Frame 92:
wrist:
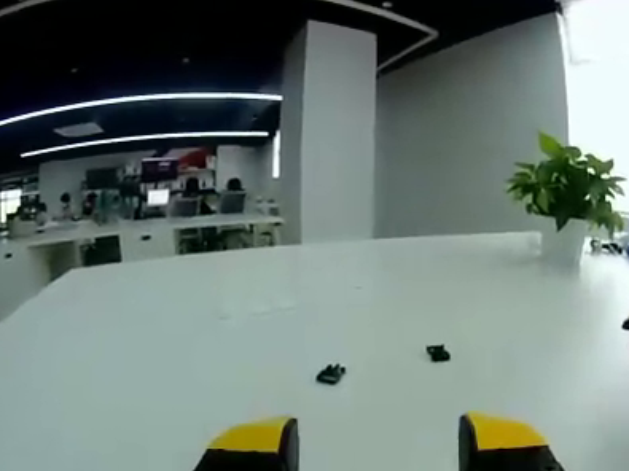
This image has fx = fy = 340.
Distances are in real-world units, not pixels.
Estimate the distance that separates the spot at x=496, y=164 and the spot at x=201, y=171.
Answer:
4.65 meters
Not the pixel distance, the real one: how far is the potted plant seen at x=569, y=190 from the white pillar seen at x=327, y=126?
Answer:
2.23 meters
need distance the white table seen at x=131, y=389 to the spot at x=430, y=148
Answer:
3.26 meters
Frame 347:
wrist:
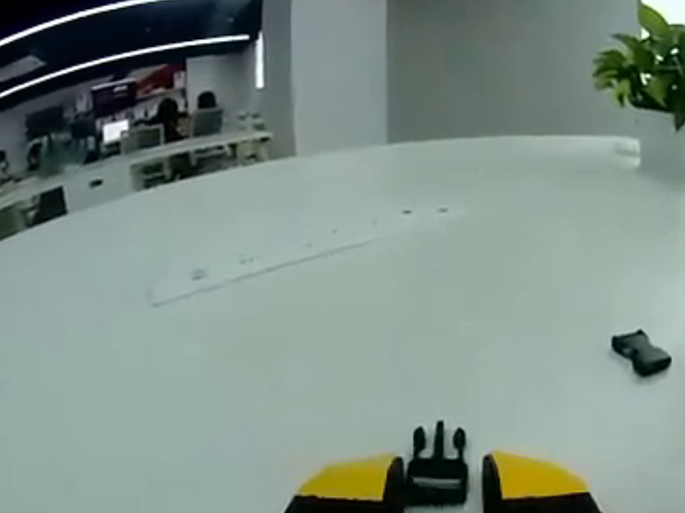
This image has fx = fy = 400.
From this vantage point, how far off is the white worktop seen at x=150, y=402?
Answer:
0.16 meters
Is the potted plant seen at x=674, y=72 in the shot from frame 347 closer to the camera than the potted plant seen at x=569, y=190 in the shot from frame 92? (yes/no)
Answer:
yes
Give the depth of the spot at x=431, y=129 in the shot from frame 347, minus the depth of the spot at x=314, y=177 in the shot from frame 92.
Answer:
0.42 meters
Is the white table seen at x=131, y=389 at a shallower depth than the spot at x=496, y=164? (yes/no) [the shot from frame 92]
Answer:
yes
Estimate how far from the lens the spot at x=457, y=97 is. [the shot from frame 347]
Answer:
2.80 meters
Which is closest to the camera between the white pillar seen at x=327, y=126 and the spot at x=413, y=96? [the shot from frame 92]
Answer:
the white pillar seen at x=327, y=126
